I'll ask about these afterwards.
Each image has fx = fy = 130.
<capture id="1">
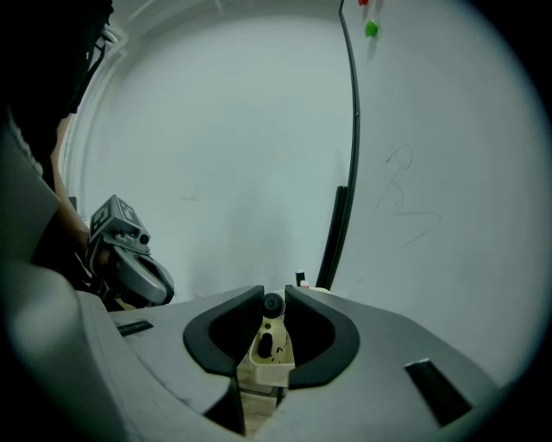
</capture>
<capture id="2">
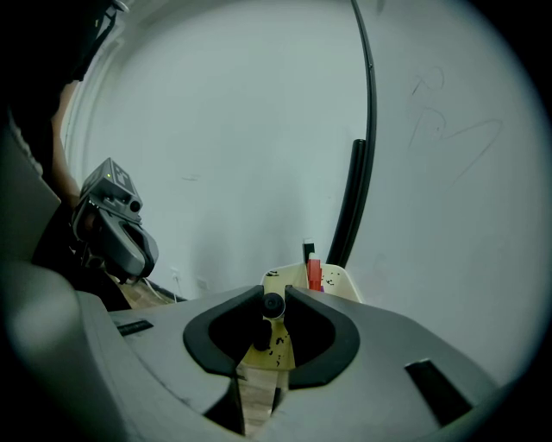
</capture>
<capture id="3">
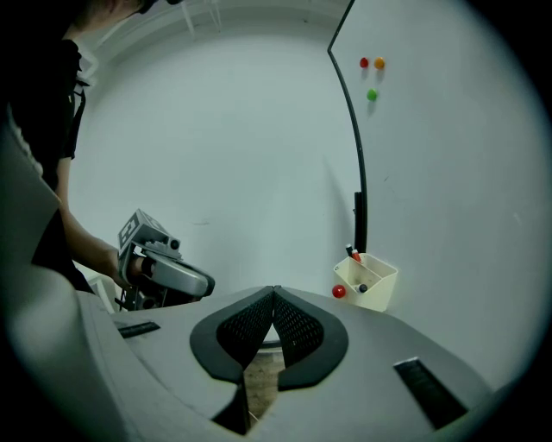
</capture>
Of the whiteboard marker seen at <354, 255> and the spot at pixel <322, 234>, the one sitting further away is the spot at pixel <322, 234>.
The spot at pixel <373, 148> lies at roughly 24.3 cm from the camera.
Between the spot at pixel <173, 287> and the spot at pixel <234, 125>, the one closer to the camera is the spot at pixel <173, 287>.
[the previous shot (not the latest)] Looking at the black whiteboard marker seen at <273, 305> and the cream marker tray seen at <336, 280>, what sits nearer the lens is the black whiteboard marker.
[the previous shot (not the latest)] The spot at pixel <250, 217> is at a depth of 62.3 cm.
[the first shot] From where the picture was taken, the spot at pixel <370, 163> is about 12.1 cm away.
